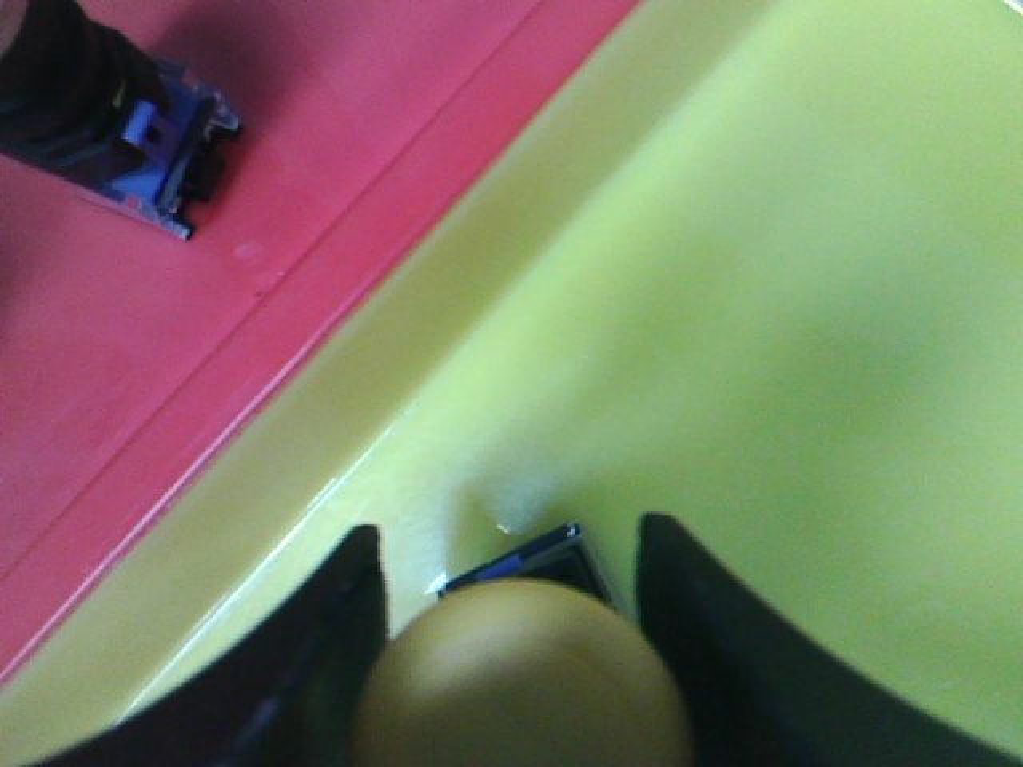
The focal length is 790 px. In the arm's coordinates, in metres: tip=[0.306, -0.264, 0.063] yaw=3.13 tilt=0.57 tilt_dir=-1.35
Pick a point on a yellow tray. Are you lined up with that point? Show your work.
Yellow tray: pixel (723, 302)
Where the gripper would land: (526, 581)
Offset right in the picture ≈ 0.037 m
Offset up in the picture ≈ 0.052 m
Picture right, in the arm's axes = (cos(yaw), sin(yaw)) = (cos(3.13), sin(3.13)) = (-1.000, 0.012)
Picture up, in the arm's axes = (-sin(yaw), cos(yaw)) = (-0.012, -1.000)
Move = offset right * picture right + offset up * picture up = 0.037 * (-1.000, 0.012) + 0.052 * (-0.012, -1.000) = (-0.038, -0.052) m
New position = tip + move = (0.306, -0.264) + (-0.038, -0.052) = (0.268, -0.316) m
Length of the move = sqrt((-0.038)^2 + (-0.052)^2) = 0.064 m
Lined up (within 0.02 m)? 0.064 >= 0.02, so no
